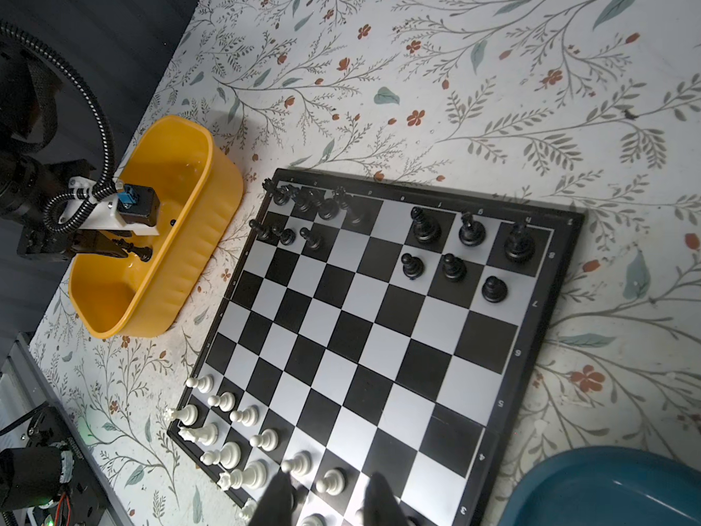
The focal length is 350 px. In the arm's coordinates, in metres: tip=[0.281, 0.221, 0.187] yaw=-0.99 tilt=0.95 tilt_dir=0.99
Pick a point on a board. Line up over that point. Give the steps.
Board: at (379, 364)
Going straight down, the gripper lands at: (445, 460)
Offset right in the image ≈ -0.040 m
Offset up in the image ≈ 0.061 m
Image right, in the arm's axes = (cos(yaw), sin(yaw)) = (cos(-0.99), sin(-0.99)) = (0.549, -0.836)
Image up, in the arm's axes = (-sin(yaw), cos(yaw)) = (0.836, 0.549)
Move = offset right × image right + offset up × image up = -0.040 × (0.549, -0.836) + 0.061 × (0.836, 0.549) = (0.029, 0.067) m
Target = tip + move = (0.281, 0.221) + (0.029, 0.067) = (0.310, 0.288) m
Length of the move = √(0.029² + 0.067²) = 0.073 m
Lined up already (within 0.02 m)? 0.073 ≥ 0.02, so no
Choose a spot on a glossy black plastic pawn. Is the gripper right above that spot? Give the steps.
Glossy black plastic pawn: at (410, 263)
Going straight down, the gripper lands at: (445, 460)
Offset right in the image ≈ -0.005 m
Offset up in the image ≈ 0.124 m
Image right, in the arm's axes = (cos(yaw), sin(yaw)) = (cos(-0.99), sin(-0.99)) = (0.549, -0.836)
Image up, in the arm's axes = (-sin(yaw), cos(yaw)) = (0.836, 0.549)
Move = offset right × image right + offset up × image up = -0.005 × (0.549, -0.836) + 0.124 × (0.836, 0.549) = (0.101, 0.072) m
Target = tip + move = (0.281, 0.221) + (0.101, 0.072) = (0.382, 0.293) m
Length of the move = √(0.101² + 0.072²) = 0.124 m
Lined up (within 0.02 m)? 0.124 ≥ 0.02, so no
